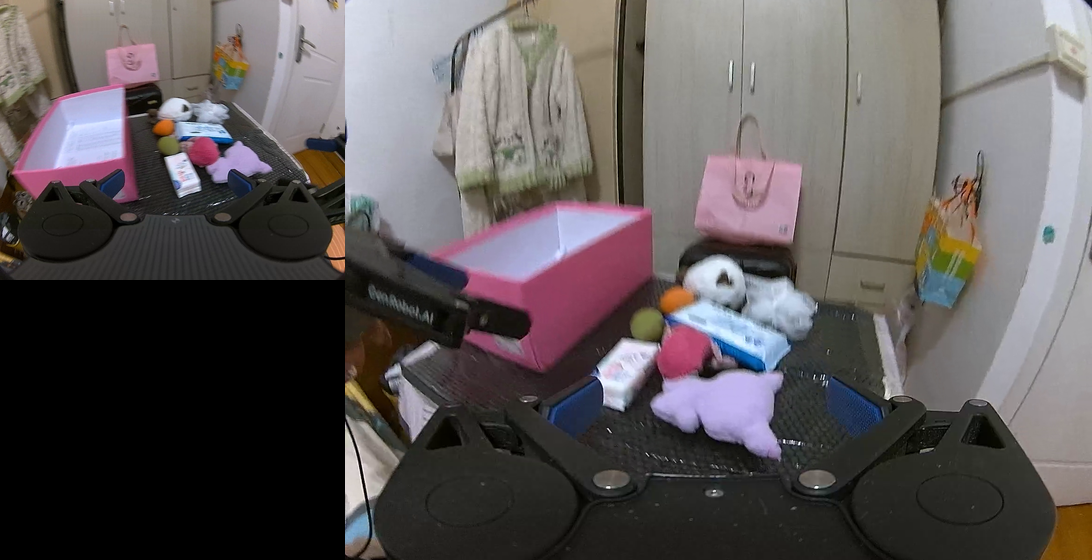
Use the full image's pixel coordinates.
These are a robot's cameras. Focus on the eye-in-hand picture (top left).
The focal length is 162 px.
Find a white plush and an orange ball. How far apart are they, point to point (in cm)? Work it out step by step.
White plush: at (176, 108), depth: about 39.1 cm
Orange ball: at (163, 127), depth: about 37.9 cm
Gap in the image plane: about 5.5 cm
Depth gap = 39.1 - 37.9 = 1.2 cm
Total distance = sqrt(gap in the image plane^2 + depth gap^2) = sqrt(5.5^2 + 1.2^2) = 5.6 cm
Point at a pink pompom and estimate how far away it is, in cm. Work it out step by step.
Position in the image: (202, 152)
Edges: (187, 153), (218, 149)
Apparent size = sqrt((218 - 187)^2 + (153 - 149)^2) = 31 px
Real size: about 6.1 cm
Distance = focal length * real size / apparent size = 162 * 6.1 / 31 = 31.9 cm
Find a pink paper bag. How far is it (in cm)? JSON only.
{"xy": [132, 63], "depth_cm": 90.2}
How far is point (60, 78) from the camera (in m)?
0.94
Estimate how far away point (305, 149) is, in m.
1.18
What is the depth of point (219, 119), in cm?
41.6
